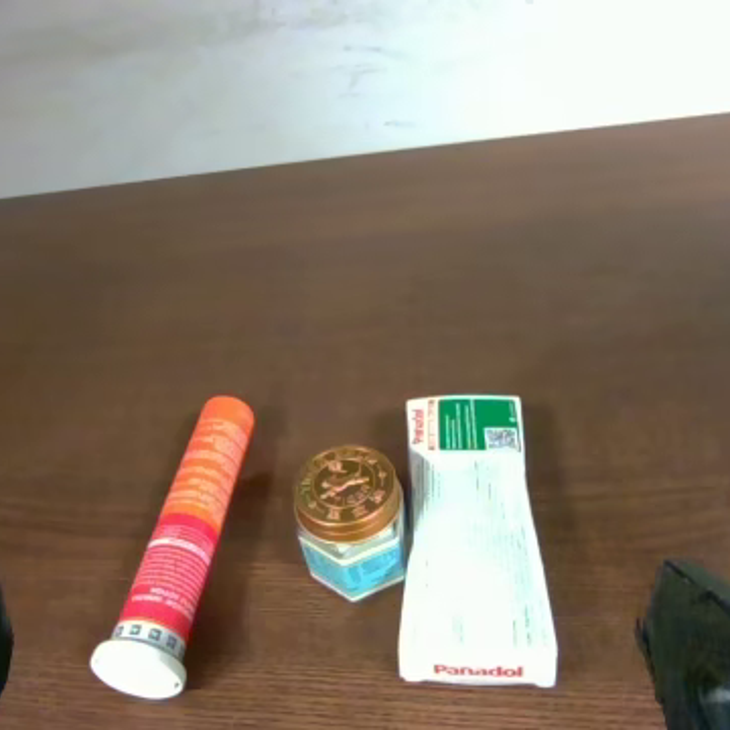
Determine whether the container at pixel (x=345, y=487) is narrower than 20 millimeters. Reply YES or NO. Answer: NO.
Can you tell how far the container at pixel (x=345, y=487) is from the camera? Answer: 243 millimeters.
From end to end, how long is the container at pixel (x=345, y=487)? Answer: 60 millimeters.
